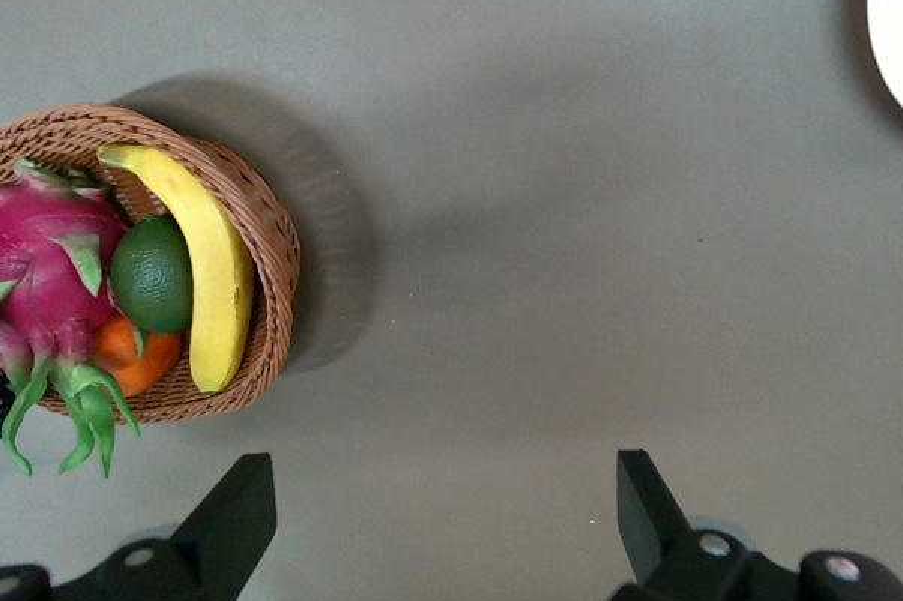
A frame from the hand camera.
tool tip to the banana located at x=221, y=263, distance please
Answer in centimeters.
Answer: About 29.7 cm.
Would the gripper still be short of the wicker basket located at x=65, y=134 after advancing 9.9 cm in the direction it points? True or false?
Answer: True.
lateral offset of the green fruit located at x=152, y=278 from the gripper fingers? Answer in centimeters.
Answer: 21.8 cm to the left.
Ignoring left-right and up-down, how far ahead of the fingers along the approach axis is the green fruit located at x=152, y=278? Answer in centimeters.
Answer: About 24.3 cm.
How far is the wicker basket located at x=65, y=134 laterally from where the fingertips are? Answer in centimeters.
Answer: 27.0 cm to the left.
